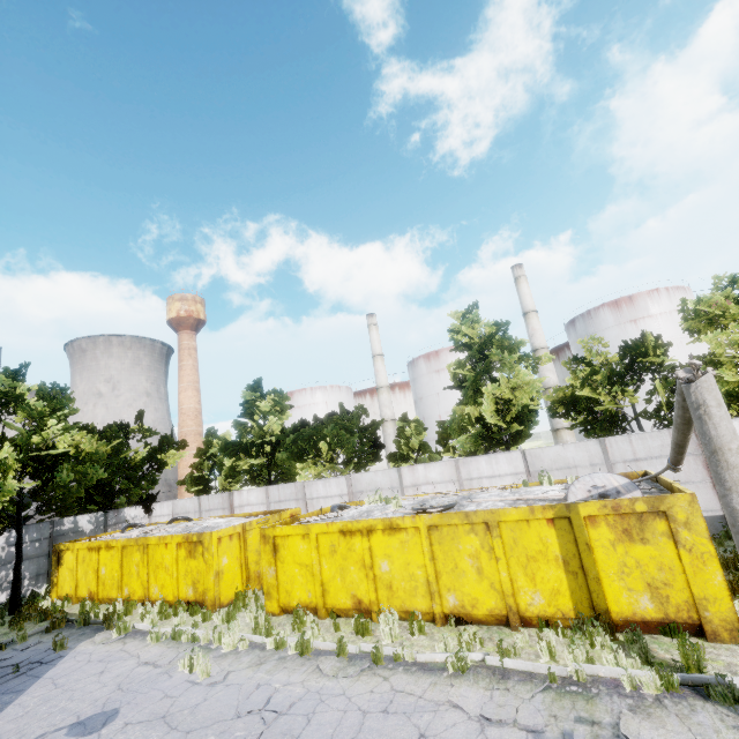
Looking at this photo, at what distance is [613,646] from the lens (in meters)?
6.60

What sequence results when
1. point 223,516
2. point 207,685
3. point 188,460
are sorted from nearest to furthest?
point 207,685, point 223,516, point 188,460

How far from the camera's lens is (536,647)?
7.66 metres

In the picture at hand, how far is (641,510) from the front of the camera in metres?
7.66

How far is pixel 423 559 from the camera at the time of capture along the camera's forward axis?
9.70 metres

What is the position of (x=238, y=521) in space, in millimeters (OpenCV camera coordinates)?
(-5780, 6697, 16297)

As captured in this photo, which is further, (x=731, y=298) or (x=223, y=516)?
(x=223, y=516)

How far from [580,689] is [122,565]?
17138 millimetres

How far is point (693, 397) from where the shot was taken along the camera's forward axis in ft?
17.9

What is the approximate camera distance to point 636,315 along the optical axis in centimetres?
3919

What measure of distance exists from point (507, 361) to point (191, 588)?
16.5 m

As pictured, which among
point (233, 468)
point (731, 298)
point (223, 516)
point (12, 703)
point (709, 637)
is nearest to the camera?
point (709, 637)

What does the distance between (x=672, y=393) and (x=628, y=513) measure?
12.3 meters

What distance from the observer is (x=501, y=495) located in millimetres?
10633

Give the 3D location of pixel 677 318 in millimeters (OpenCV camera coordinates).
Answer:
(31829, -5315, 38219)

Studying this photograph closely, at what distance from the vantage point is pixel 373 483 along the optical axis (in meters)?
18.7

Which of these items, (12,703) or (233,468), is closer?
(12,703)

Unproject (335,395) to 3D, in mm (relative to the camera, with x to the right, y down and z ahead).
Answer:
(-5569, 4247, 60406)

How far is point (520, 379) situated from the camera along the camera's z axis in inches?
664

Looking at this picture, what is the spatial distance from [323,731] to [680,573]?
727 centimetres

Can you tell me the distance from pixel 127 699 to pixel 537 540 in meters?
9.78

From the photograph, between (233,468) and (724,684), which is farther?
(233,468)

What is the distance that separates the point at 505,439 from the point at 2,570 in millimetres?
27006
